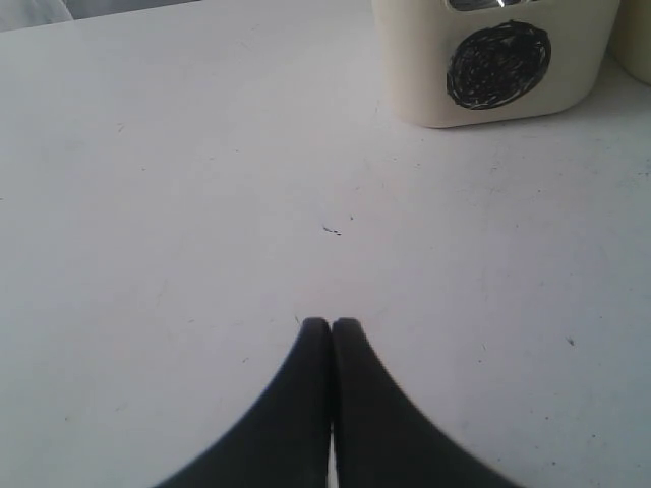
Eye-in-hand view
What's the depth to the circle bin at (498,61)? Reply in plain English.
In camera coordinates, the circle bin at (498,61) has a depth of 12.9 inches.
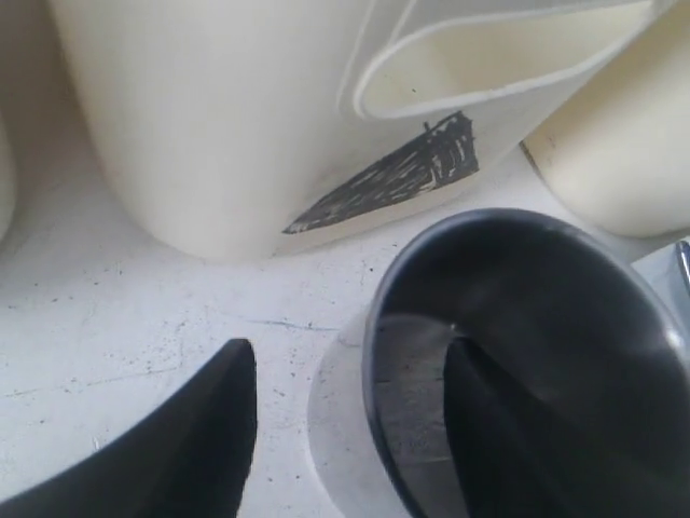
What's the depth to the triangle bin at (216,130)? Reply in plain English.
In camera coordinates, the triangle bin at (216,130) has a depth of 4.3 inches.
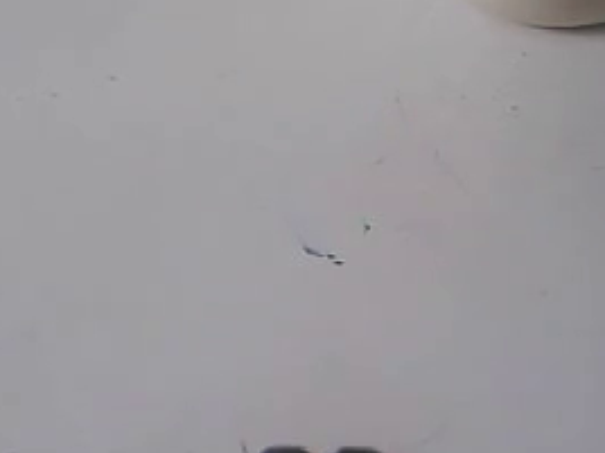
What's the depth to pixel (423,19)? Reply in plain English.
In camera coordinates, pixel (423,19) has a depth of 15.7 inches.
